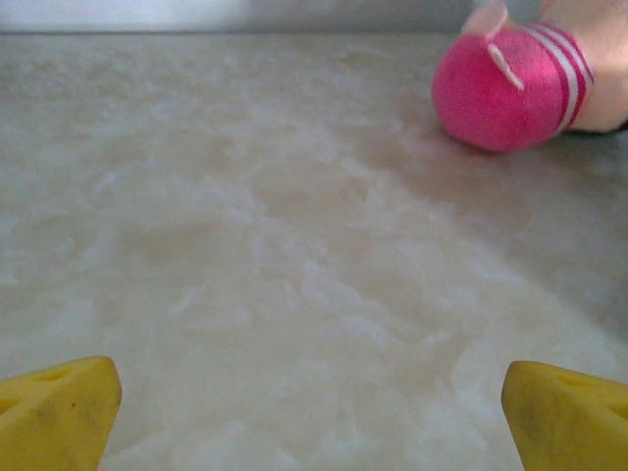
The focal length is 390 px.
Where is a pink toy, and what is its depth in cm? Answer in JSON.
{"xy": [513, 85], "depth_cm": 21.6}
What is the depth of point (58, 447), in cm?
7.3
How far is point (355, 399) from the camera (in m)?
0.156
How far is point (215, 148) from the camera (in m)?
0.260
